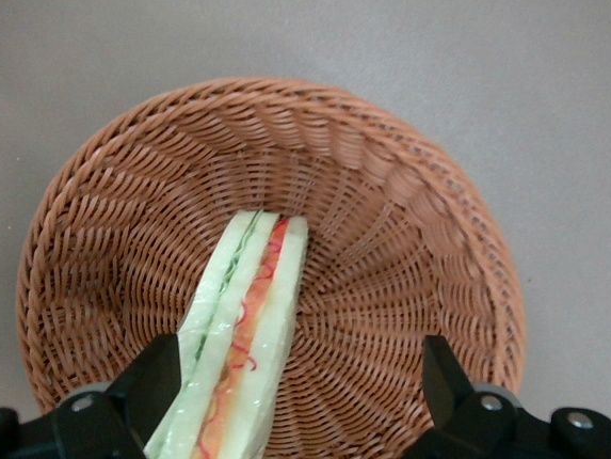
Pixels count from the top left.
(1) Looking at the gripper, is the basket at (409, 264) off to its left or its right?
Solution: right
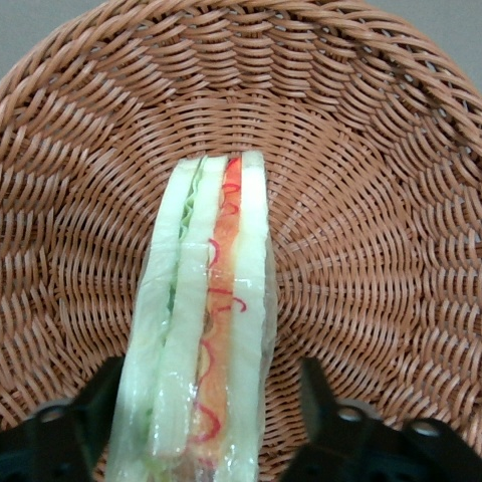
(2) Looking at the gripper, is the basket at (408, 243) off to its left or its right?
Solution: right
